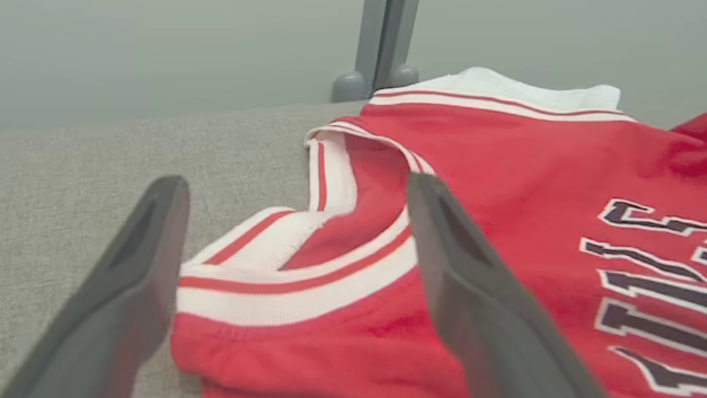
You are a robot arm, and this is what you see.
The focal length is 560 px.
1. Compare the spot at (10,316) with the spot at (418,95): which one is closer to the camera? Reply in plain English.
Of the spot at (10,316) and the spot at (418,95), nearest the camera position is the spot at (10,316).
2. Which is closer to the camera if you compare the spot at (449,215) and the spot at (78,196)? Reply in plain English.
Of the spot at (449,215) and the spot at (78,196), the camera is closer to the spot at (449,215).
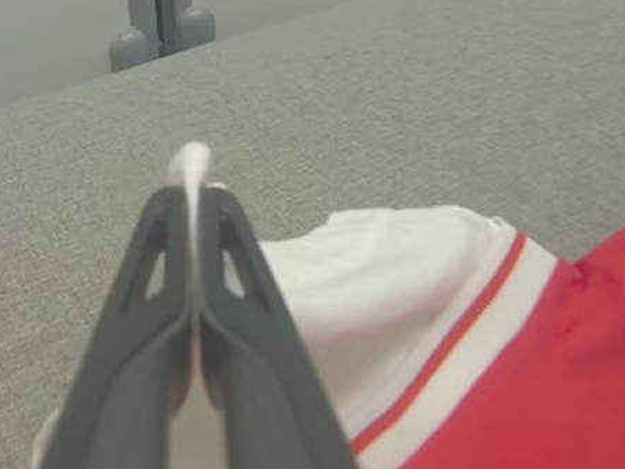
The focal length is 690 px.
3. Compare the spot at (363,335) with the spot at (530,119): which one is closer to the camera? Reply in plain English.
Of the spot at (363,335) and the spot at (530,119), nearest the camera position is the spot at (363,335).
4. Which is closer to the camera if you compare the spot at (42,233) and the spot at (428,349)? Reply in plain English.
Of the spot at (42,233) and the spot at (428,349), the camera is closer to the spot at (428,349).
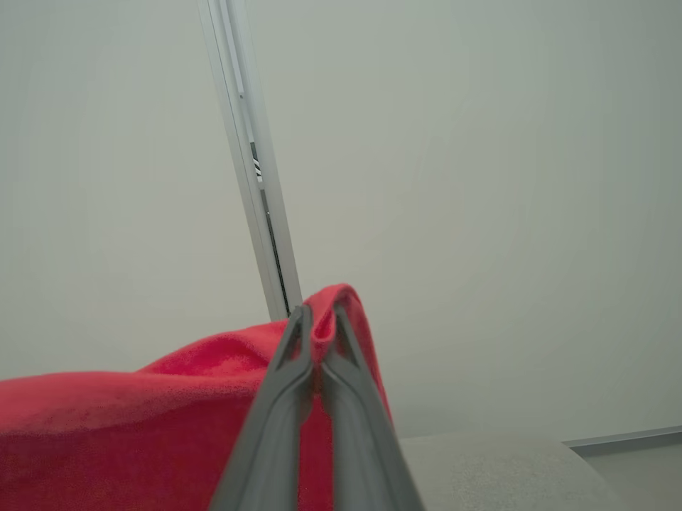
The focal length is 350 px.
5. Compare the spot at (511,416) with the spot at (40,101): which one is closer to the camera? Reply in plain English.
Of the spot at (511,416) and the spot at (40,101), nearest the camera position is the spot at (40,101).
